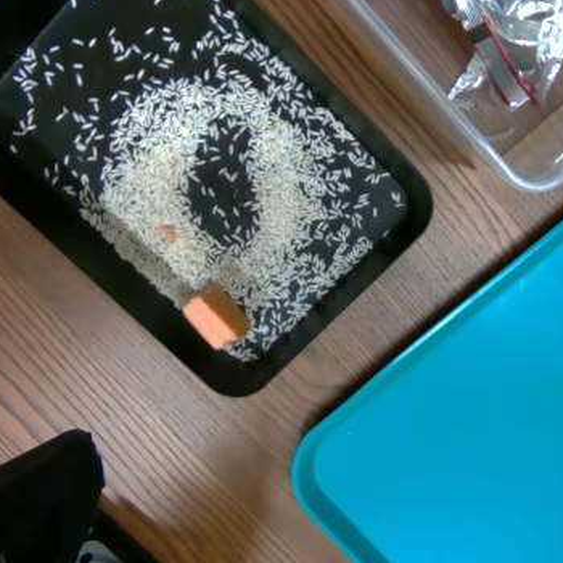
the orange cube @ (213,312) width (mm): 36
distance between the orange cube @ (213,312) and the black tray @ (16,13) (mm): 212
